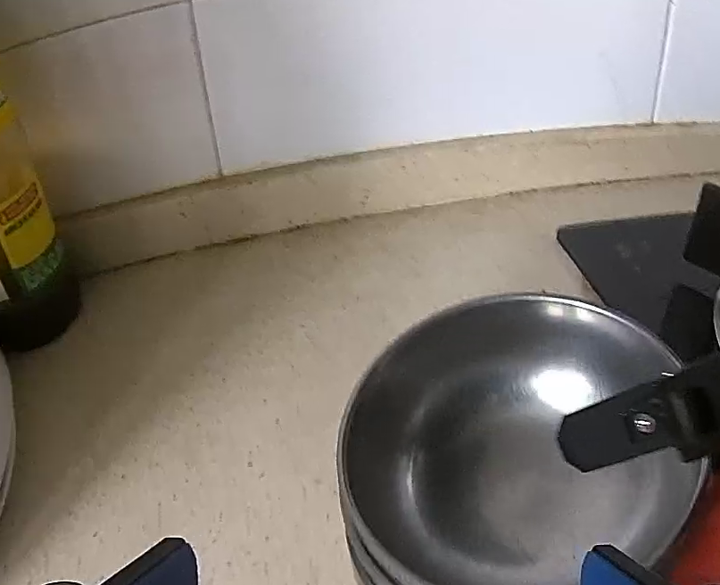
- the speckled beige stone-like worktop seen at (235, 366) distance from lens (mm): 354
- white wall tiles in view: true
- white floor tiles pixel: not in the image
